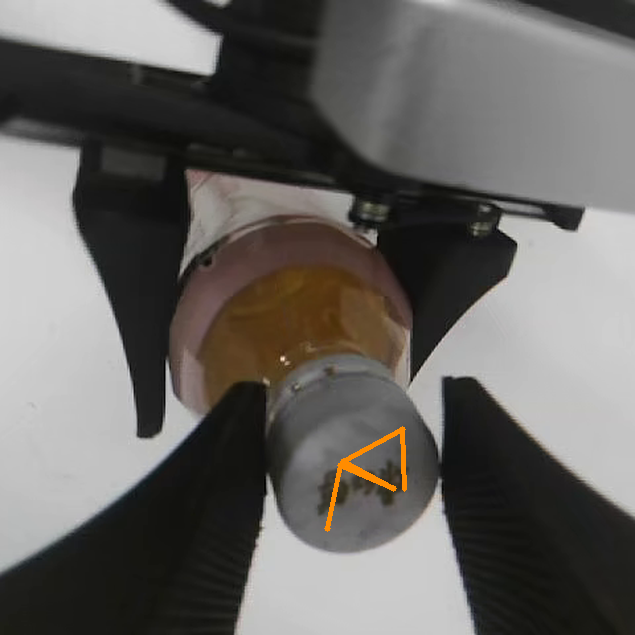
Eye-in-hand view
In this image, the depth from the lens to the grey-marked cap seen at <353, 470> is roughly 103mm.
